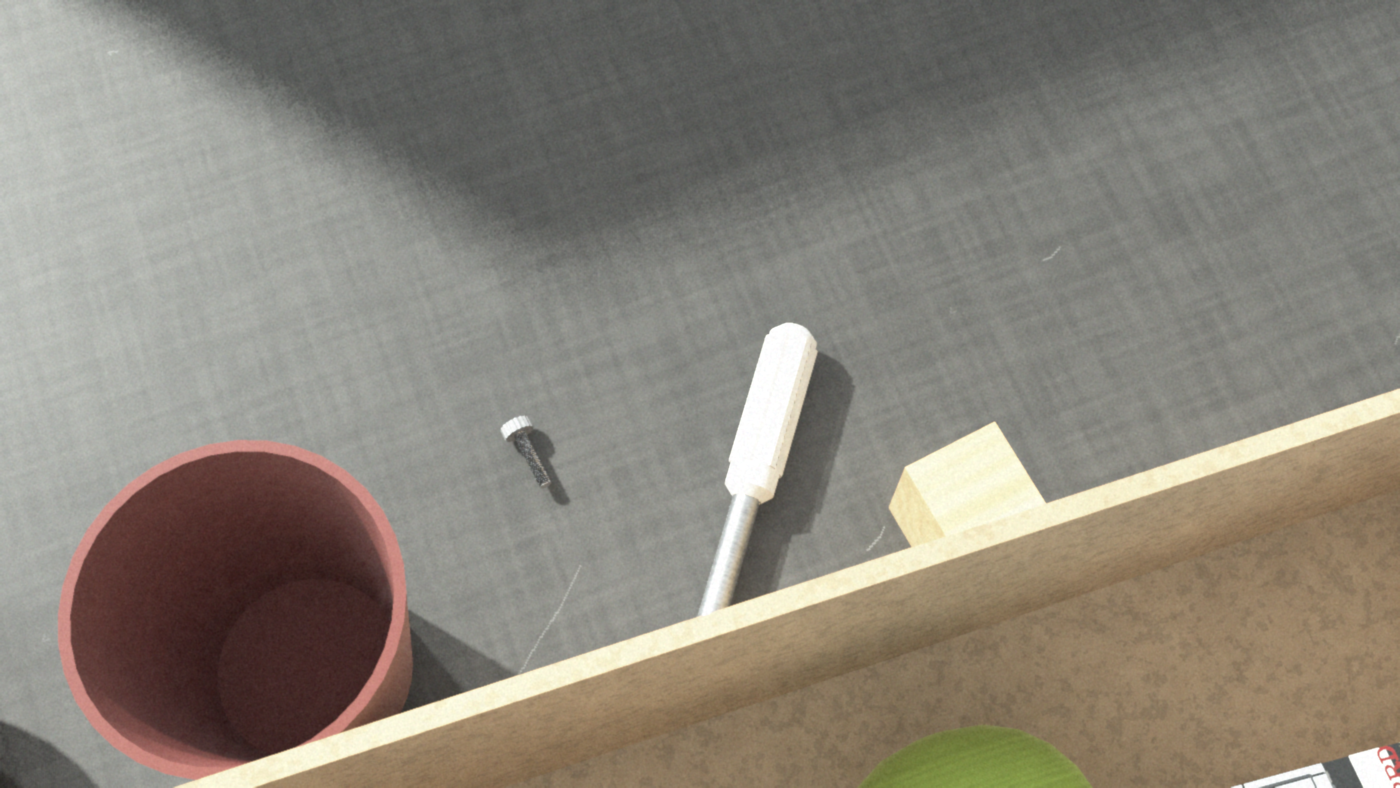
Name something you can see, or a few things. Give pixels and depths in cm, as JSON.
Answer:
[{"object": "cup", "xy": [235, 610], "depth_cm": 47.1}, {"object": "block", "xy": [962, 488], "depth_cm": 45.1}]

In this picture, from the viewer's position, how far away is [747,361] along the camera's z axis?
50.8cm

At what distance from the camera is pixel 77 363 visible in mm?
507

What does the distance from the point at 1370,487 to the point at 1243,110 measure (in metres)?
0.144

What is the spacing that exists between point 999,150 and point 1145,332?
0.258 feet

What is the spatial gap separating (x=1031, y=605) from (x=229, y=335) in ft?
0.867

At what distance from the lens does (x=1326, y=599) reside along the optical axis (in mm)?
479

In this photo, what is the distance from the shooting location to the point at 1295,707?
46.7 cm

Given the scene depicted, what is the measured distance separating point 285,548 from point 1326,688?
0.307 m

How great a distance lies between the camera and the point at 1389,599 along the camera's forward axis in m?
0.479

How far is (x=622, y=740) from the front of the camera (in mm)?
450

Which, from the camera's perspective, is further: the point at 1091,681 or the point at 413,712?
the point at 1091,681

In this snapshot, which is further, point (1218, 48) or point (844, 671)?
point (1218, 48)

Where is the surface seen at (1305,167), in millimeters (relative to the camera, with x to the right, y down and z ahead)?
(203, -76, 533)

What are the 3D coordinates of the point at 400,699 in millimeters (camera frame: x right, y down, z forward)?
(-85, 86, 451)

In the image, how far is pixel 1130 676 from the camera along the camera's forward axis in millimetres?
470

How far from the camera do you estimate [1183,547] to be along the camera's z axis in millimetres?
458
